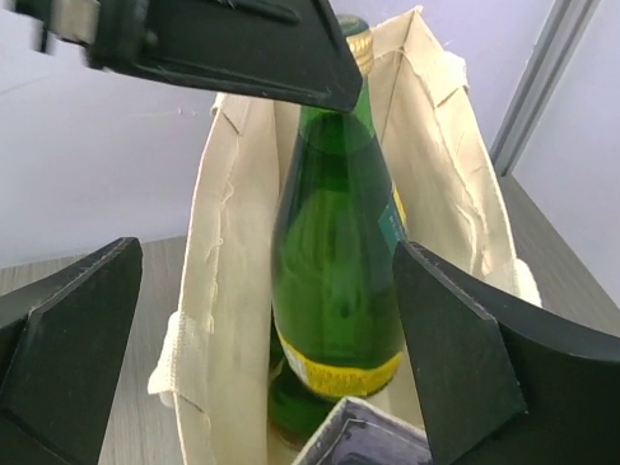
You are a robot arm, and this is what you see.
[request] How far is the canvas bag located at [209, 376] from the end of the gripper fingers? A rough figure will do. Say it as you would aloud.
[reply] five inches
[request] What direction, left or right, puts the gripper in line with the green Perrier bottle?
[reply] right
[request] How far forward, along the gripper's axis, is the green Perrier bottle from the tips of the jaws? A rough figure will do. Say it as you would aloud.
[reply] one inch
